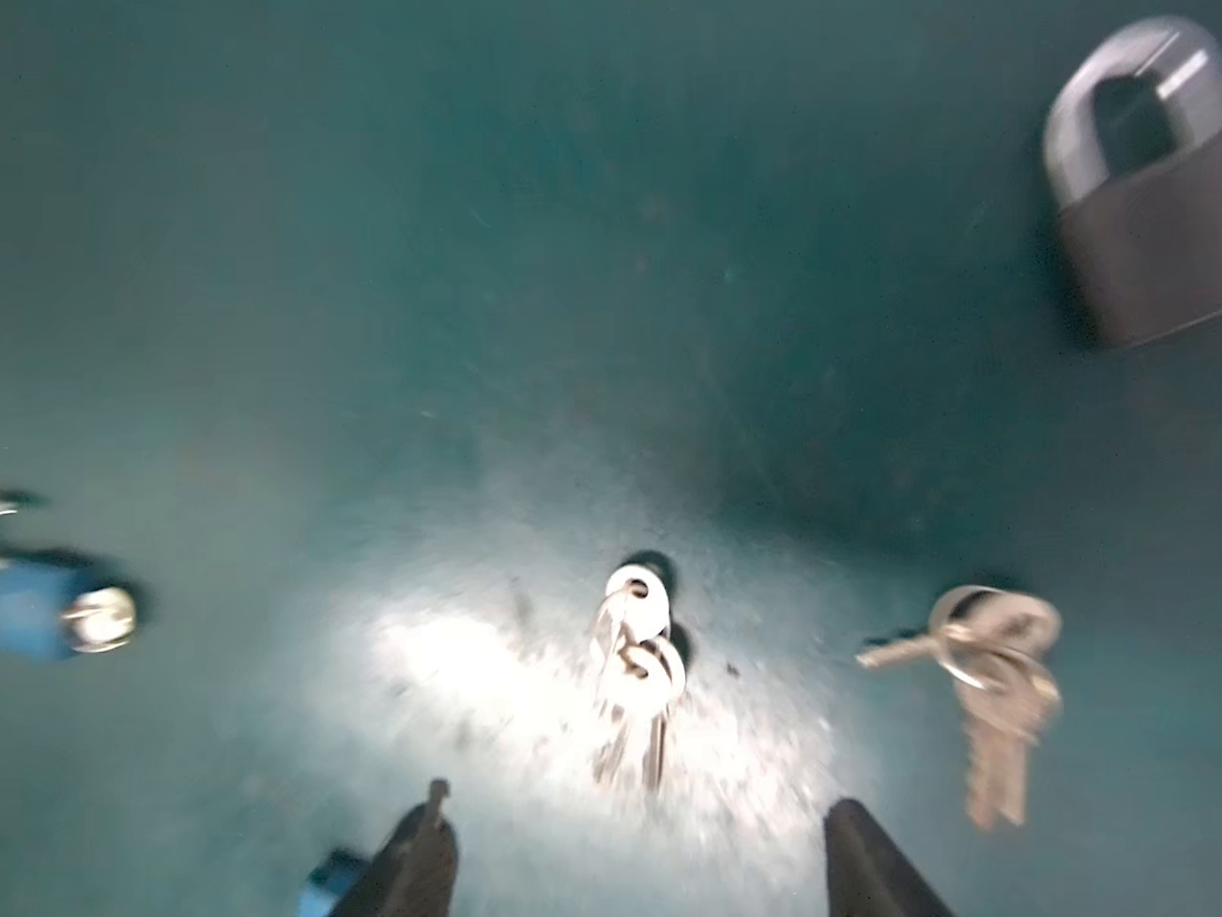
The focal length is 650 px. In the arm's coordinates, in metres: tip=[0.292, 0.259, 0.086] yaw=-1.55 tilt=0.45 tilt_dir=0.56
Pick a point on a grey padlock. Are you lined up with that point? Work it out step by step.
Grey padlock: at (1182, 234)
Spot straight below the gripper: (698, 662)
Gap right in the image ≈ 0.092 m
Gap up in the image ≈ 0.089 m
Image right, in the arm's axes = (cos(yaw), sin(yaw)) = (cos(-1.55), sin(-1.55)) = (0.021, -1.000)
Image up, in the arm's axes = (-sin(yaw), cos(yaw)) = (1.000, 0.021)
Move = gap right * image right + gap up * image up = 0.092 * (0.021, -1.000) + 0.089 * (1.000, 0.021) = (0.091, -0.090) m
New position = tip + move = (0.292, 0.259) + (0.091, -0.090) = (0.383, 0.169) m
Length of the move = sqrt(0.091^2 + (-0.090)^2) = 0.128 m
Lined up (within 0.02 m)? 0.128 >= 0.02, so no
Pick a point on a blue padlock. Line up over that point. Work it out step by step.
Blue padlock: at (53, 614)
Spot straight below the gripper: (698, 662)
Gap right in the image ≈ -0.187 m
Gap up in the image ≈ 0.003 m
Image right, in the arm's axes = (cos(yaw), sin(yaw)) = (cos(-1.55), sin(-1.55)) = (0.021, -1.000)
Image up, in the arm's axes = (-sin(yaw), cos(yaw)) = (1.000, 0.021)
Move = gap right * image right + gap up * image up = -0.187 * (0.021, -1.000) + 0.003 * (1.000, 0.021) = (-0.001, 0.187) m
New position = tip + move = (0.292, 0.259) + (-0.001, 0.187) = (0.291, 0.446) m
Length of the move = sqrt((-0.001)^2 + 0.187^2) = 0.187 m
Already lined up (within 0.02 m)? 0.187 >= 0.02, so no
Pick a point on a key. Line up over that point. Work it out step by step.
Key: at (1010, 709)
Spot straight below the gripper: (698, 662)
Gap right in the image ≈ 0.069 m
Gap up in the image ≈ -0.003 m
Image right, in the arm's axes = (cos(yaw), sin(yaw)) = (cos(-1.55), sin(-1.55)) = (0.021, -1.000)
Image up, in the arm's axes = (-sin(yaw), cos(yaw)) = (1.000, 0.021)
Move = gap right * image right + gap up * image up = 0.069 * (0.021, -1.000) + (-0.003) * (1.000, 0.021) = (-0.002, -0.069) m
New position = tip + move = (0.292, 0.259) + (-0.002, -0.069) = (0.290, 0.190) m
Length of the move = sqrt((-0.002)^2 + (-0.069)^2) = 0.069 m
Already lined up (within 0.02 m)? 0.069 >= 0.02, so no
